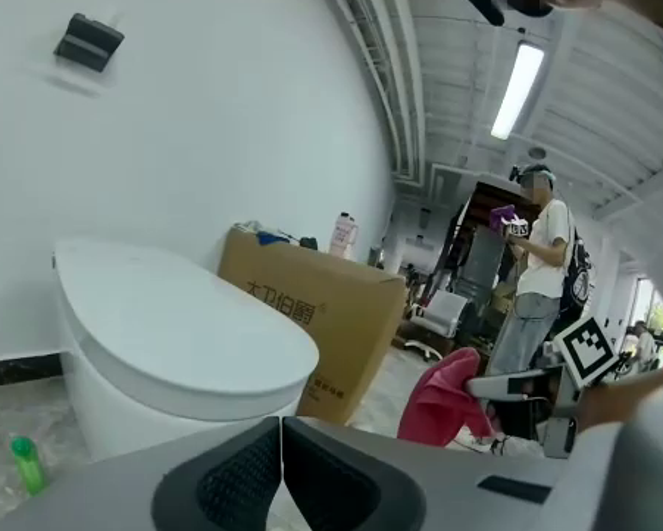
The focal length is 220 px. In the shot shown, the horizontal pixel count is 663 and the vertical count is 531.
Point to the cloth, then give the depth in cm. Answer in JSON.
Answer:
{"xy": [444, 396], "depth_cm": 24.9}

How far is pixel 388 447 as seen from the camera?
69mm

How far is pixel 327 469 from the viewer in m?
0.06

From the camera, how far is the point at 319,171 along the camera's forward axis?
5.041ft

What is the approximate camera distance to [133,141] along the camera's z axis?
48.1 centimetres

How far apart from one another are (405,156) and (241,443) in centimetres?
352.2

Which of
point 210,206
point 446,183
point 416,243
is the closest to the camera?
point 210,206

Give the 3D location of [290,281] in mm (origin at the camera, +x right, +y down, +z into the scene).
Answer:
(-153, 59, 820)

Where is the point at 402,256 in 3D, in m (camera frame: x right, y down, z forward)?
(1.375, -0.190, 4.426)

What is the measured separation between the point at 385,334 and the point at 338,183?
1445mm

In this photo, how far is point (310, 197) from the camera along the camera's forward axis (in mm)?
1527

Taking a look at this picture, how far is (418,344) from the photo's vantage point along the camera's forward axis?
2.53 m

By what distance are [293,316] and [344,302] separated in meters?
0.20

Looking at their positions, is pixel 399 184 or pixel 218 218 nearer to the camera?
pixel 218 218

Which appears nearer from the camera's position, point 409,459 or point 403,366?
point 409,459

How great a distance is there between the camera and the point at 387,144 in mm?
2830

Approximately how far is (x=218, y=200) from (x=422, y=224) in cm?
418.2

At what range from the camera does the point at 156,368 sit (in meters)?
0.13
